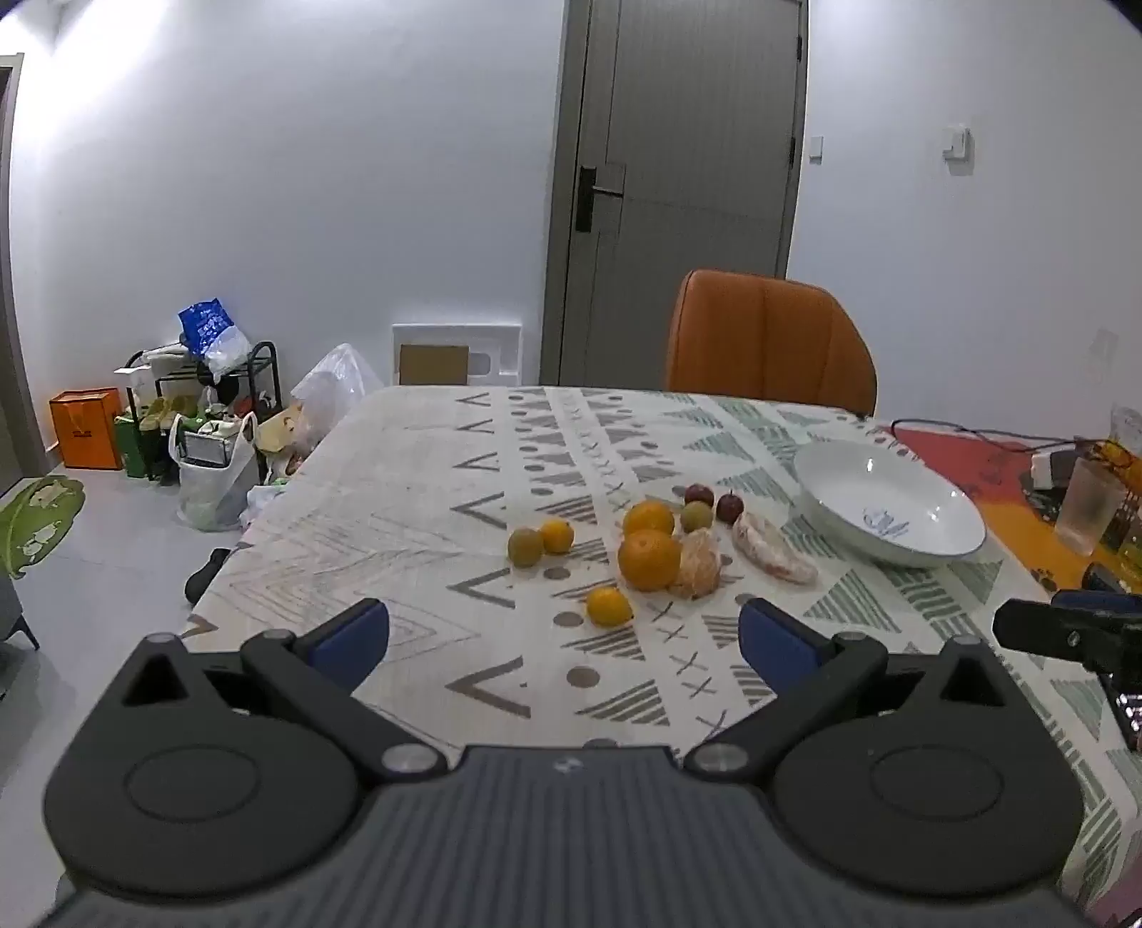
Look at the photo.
**Any idea how wide the small orange fruit @ [648, 552] is? Answer in a sentence.**
That'd be about 4.1 centimetres.

**Which is the far one, the green fruit @ [696, 513] or the small yellow citrus @ [608, 607]? Answer in a sentence.**
The green fruit is the more distant one.

